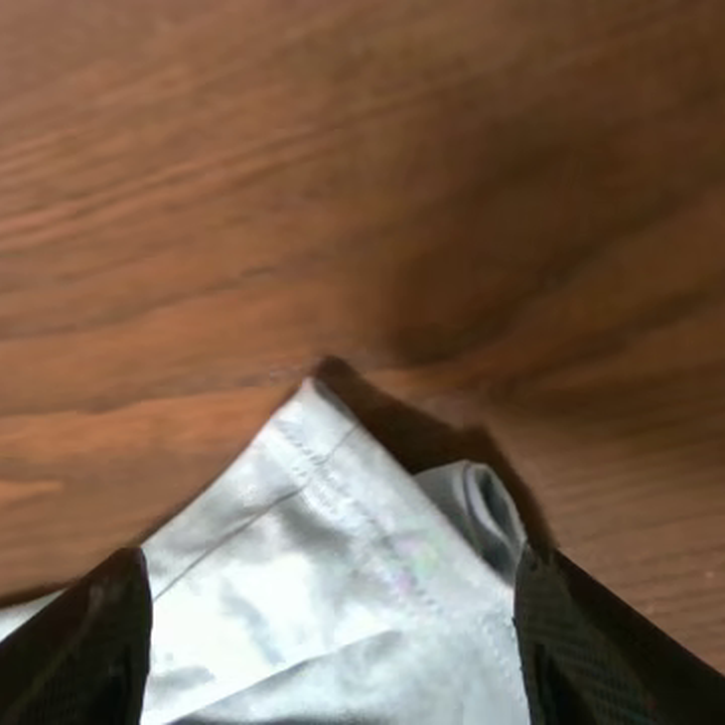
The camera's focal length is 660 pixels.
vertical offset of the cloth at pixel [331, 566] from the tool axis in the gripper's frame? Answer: down 0.043m
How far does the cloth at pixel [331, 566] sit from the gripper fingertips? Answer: 0.069m
